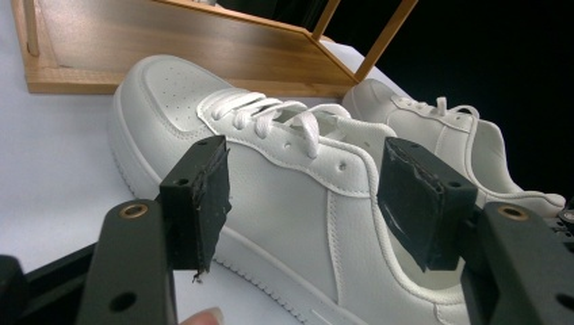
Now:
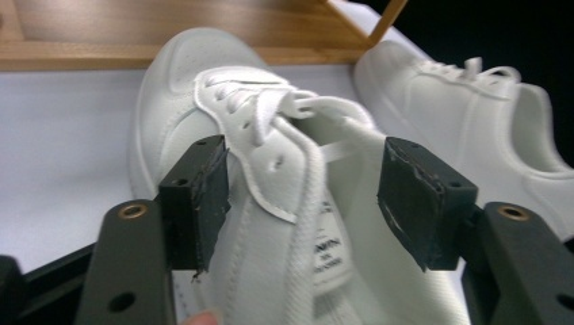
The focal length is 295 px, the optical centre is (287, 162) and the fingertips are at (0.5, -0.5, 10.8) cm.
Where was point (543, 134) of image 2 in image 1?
[500, 163]
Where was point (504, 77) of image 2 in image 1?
[466, 114]
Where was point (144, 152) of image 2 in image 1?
[151, 164]
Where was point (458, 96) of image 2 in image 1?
[430, 129]
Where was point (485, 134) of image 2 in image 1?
[452, 161]
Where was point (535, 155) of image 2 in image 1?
[494, 179]
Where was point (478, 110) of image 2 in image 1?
[447, 140]
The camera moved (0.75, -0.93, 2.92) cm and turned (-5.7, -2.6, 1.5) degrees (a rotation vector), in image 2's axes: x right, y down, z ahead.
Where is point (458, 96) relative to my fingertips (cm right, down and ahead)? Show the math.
Match in image 1: (430, 129)
Lens distortion: small
With the camera's turn undone = (430, 129) rotated by (5.7, 2.6, -1.5) degrees = (448, 94)
Shift in x = 448 - 458 = -10 px
Pixels from centre = 448 - 287 = 161 px
Depth = (focal length × move right - pixels from centre × move ahead) / shift = (295 × 0.75 - 161 × 2.92) / (-10) = (221.25 - 470.12) / (-10) = -248.87 / (-10) = 24.9 cm
Right of the camera ≈ 14.6 cm
Down from the camera ≈ -5.6 cm
From the fingertips = (right, down, depth) - fingertips = (14.6, -5.6, 24.9) - (0.5, -0.5, 10.8) = (14.1, -5.1, 14.1) cm
Is that point where the fingertips would close? no
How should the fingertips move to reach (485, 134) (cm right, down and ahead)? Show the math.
Match in image 1: (452, 161)
Lens distortion: small
With the camera's turn undone = (452, 161) rotated by (5.7, 2.6, -1.5) degrees = (471, 126)
Shift in x = 471 - 485 = -14 px
Pixels from centre = 471 - 287 = 184 px
Depth = (focal length × move right - pixels from centre × move ahead) / shift = (295 × 0.75 - 184 × 2.92) / (-14) = (221.25 - 537.28) / (-14) = -316.03 / (-14) = 22.6 cm
Right of the camera ≈ 15.4 cm
Down from the camera ≈ -2.2 cm
From the fingertips = (right, down, depth) - fingertips = (15.4, -2.2, 22.6) - (0.5, -0.5, 10.8) = (14.9, -1.7, 11.8) cm
Is that point where the fingertips would close? no
